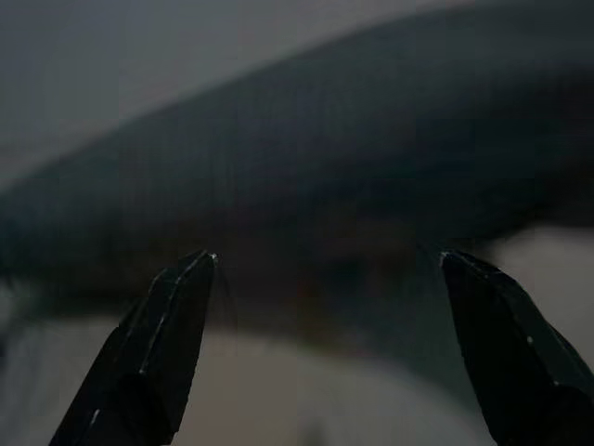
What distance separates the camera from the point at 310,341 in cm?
22.6

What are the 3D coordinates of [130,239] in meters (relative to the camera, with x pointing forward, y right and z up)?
(0.203, -0.091, -0.010)

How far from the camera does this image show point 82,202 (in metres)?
0.202

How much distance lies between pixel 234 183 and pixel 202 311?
11.6 cm

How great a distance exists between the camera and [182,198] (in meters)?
0.205

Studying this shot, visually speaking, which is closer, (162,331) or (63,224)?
(162,331)

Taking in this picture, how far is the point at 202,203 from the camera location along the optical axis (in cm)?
20.5

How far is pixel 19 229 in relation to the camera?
0.196 metres

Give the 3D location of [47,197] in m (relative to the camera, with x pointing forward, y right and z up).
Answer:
(0.201, -0.135, 0.012)

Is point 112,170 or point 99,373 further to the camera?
point 112,170

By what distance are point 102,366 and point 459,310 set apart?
84mm

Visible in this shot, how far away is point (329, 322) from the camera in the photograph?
23.2 cm

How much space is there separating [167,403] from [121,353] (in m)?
0.014

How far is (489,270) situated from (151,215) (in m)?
0.169

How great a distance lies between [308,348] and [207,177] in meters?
0.115

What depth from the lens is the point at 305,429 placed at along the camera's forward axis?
18.8 centimetres

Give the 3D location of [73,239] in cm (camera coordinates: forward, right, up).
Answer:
(20.1, -12.0, -1.0)

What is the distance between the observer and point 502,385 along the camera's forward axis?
77 millimetres

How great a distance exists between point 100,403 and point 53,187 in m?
0.182

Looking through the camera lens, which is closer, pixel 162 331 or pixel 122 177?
pixel 162 331

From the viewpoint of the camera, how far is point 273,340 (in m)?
0.223
